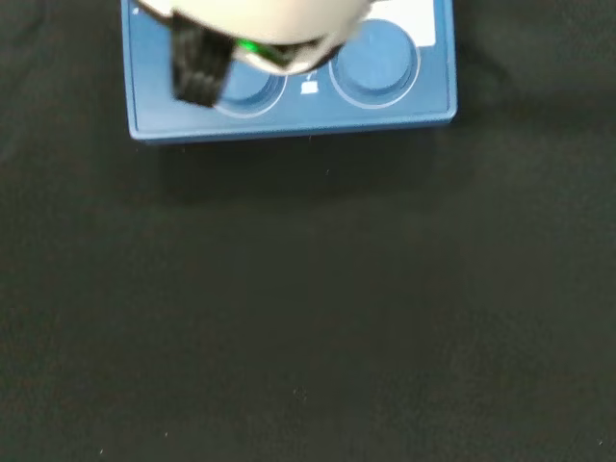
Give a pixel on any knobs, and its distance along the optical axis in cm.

(376,66), 29.1 centimeters

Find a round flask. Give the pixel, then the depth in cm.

not in view

